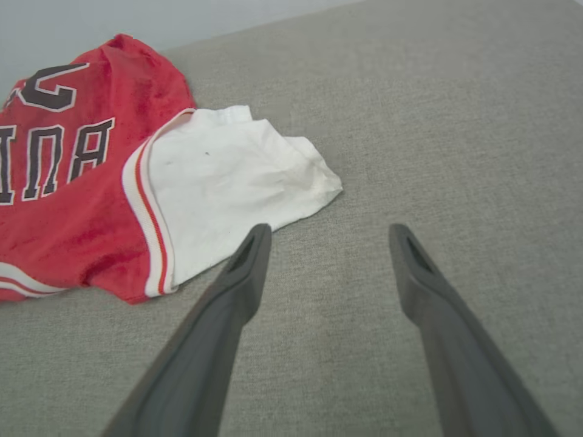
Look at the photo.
[request] how far away is point (448, 304) from the camera in this shot
[reply] about 7.2cm
[request] From this vantage point, how far off is point (455, 394)?
[reply] about 5.8cm
[request] is point (570, 102) further away than 30cm from cam
[reply] no
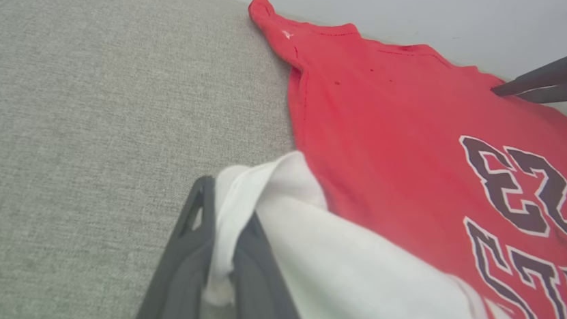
[request] how far away is point (239, 15) from the camera in this shot
[reply] about 31.1cm
[request] From this vantage point, how far off is point (359, 178)?
[reply] about 19.5cm
[request] is point (253, 129) further away than 10cm from cam
[reply] yes
